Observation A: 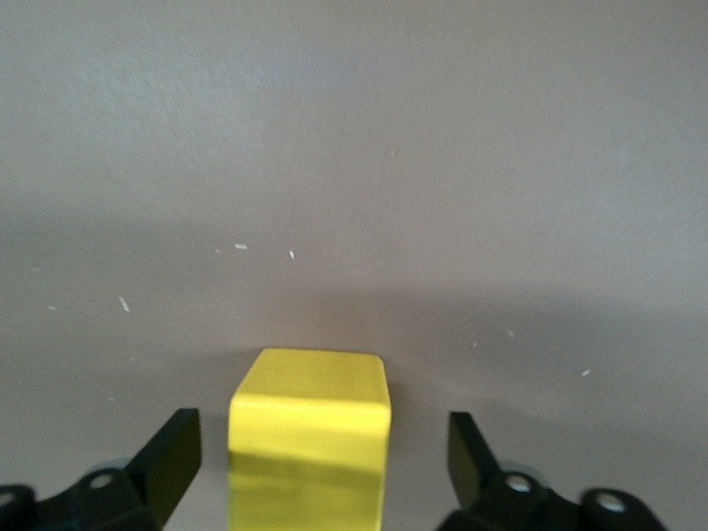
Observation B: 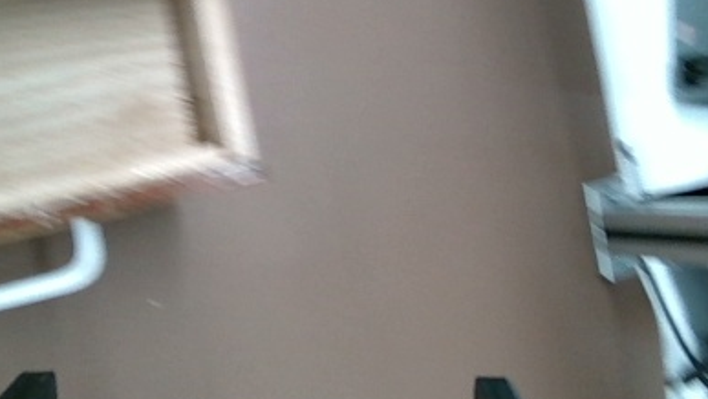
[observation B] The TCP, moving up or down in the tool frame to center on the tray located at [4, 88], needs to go 0.061 metres up.
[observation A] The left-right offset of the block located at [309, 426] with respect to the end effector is 0.004 metres left.
